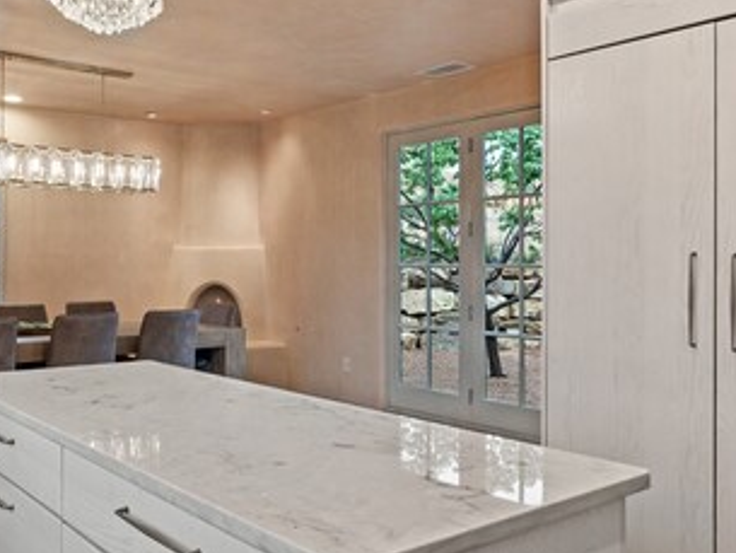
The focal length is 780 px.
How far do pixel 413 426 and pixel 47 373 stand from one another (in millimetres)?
1251

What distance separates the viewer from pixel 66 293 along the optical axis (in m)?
7.07

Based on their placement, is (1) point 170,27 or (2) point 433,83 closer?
(1) point 170,27

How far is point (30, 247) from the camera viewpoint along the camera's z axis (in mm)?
6794

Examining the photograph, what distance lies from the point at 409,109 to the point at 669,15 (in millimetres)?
4282

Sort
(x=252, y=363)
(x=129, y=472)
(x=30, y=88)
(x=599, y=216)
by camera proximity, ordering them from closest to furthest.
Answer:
(x=129, y=472), (x=599, y=216), (x=30, y=88), (x=252, y=363)

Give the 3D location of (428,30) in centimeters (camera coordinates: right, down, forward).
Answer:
(35, -151, 487)

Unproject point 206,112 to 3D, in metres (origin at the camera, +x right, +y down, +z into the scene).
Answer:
(-1.57, -1.58, 7.35)

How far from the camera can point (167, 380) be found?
229 centimetres

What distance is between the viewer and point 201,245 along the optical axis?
26.1 ft

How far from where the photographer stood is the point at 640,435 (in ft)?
7.79

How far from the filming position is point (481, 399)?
6095mm

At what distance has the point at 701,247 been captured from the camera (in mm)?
2240

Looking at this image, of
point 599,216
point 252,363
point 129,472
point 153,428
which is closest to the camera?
point 129,472

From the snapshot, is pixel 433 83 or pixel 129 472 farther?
pixel 433 83

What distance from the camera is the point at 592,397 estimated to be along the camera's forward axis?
2.48m

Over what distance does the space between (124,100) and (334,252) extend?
2312 millimetres

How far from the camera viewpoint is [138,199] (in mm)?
7571

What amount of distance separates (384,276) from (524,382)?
1.53m

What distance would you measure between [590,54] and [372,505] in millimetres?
1765

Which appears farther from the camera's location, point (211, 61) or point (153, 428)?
point (211, 61)

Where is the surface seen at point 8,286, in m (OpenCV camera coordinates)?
(-3.22, 0.09, 6.65)

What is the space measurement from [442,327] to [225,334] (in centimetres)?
180
